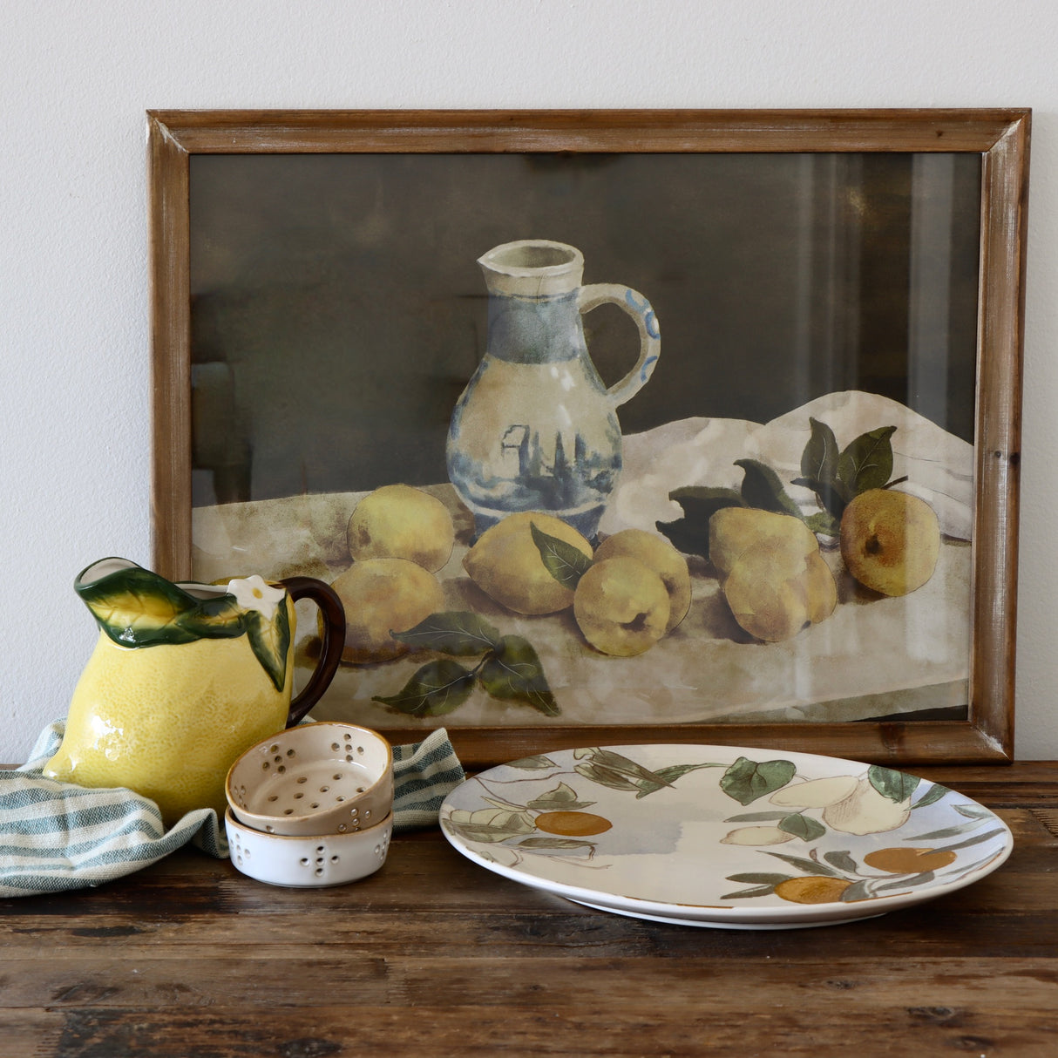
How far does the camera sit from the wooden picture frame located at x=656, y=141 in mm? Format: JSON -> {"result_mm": 1151}
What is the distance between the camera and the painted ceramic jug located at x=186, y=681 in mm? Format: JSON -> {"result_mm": 994}
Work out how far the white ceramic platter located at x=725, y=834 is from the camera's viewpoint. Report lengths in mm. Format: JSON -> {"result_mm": 1026}
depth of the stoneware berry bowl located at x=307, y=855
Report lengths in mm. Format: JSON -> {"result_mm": 941}
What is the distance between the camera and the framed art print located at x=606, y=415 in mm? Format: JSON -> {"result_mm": 1167}
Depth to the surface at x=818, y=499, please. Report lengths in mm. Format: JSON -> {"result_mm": 1176}
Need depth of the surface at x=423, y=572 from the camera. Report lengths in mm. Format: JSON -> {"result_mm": 1172}
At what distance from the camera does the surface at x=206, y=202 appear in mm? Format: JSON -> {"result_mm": 1150}
